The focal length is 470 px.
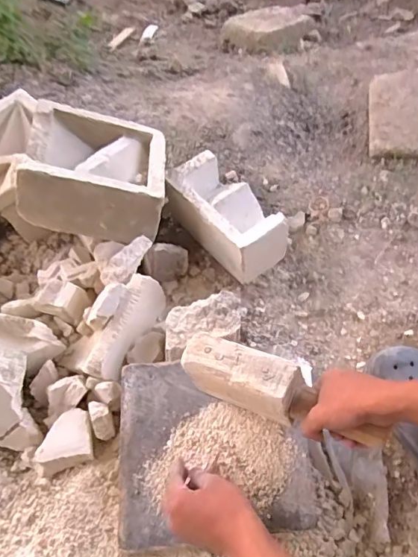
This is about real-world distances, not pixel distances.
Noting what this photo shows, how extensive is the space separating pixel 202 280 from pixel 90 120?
0.308 meters

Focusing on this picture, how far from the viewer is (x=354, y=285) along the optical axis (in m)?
0.769

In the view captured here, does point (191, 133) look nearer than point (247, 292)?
No

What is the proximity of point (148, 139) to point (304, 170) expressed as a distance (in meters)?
0.286

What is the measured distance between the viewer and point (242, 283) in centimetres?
80.3

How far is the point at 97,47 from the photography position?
59.41 inches

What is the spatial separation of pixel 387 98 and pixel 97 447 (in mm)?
794

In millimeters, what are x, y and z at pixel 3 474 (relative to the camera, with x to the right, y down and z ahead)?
(-283, 280, 673)

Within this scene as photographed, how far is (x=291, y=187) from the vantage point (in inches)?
35.12

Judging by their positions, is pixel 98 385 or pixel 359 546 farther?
pixel 98 385

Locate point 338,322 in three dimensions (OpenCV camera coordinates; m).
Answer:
(0.213, 0.073, 0.735)

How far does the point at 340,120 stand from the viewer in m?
0.965

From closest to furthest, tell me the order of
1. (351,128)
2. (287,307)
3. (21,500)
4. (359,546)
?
(359,546)
(21,500)
(287,307)
(351,128)

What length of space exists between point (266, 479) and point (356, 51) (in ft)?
3.254

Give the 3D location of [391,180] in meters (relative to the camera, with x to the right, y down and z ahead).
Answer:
(0.336, -0.173, 0.849)

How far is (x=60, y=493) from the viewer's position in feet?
2.000

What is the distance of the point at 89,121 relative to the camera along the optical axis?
84.3 centimetres

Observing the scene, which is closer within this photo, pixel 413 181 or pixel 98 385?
pixel 98 385

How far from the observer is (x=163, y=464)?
0.583 metres

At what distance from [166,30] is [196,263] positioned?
0.986 metres

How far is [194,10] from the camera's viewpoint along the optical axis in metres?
1.595

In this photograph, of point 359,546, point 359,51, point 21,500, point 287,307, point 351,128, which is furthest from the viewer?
point 359,51

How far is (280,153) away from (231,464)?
620 mm
